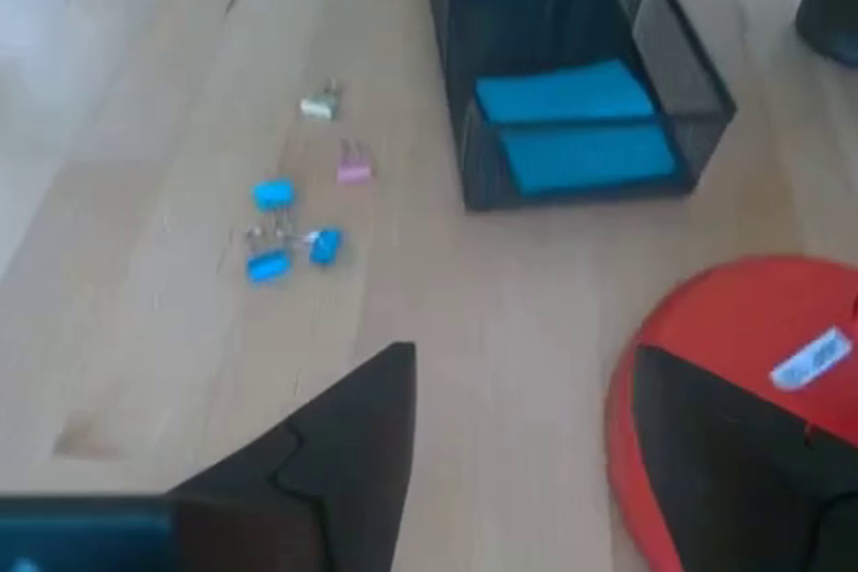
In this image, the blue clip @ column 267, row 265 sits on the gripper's left.
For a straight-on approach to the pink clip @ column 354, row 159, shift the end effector 5.8 cm to the left and 0.8 cm up.
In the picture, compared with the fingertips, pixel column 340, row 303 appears higher.
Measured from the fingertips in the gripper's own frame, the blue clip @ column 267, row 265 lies 8.6 cm to the left, 2.5 cm down and 14.1 cm forward.
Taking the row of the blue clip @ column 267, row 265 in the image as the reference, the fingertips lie below it.
